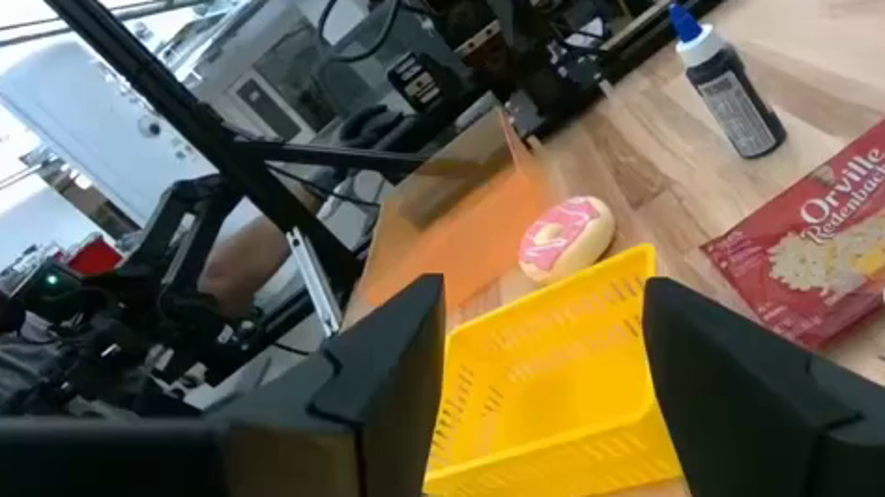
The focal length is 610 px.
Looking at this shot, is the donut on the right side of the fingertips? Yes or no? Yes.
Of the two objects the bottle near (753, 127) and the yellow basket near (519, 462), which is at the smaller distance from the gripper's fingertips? The yellow basket.
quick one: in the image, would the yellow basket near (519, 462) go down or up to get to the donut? Up.
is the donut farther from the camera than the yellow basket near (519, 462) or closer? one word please Farther.
